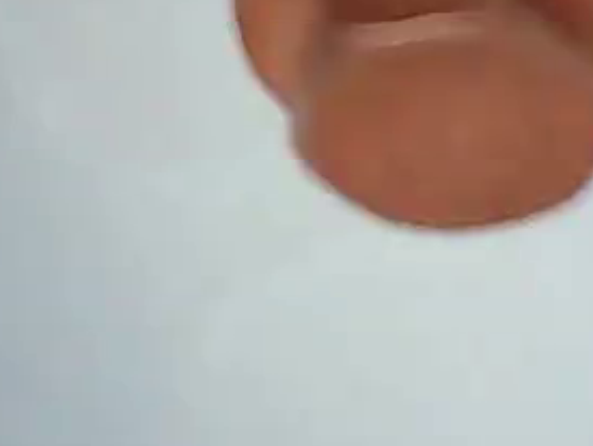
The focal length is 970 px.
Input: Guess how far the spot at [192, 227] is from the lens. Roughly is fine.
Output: Close to 28 centimetres.
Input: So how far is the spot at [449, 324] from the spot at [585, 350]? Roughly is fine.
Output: Around 4 centimetres.
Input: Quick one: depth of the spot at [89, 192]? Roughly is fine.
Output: It's about 29 centimetres away.
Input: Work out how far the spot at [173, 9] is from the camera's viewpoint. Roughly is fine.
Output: It's 28 centimetres away.
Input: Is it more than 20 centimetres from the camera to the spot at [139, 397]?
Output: Yes
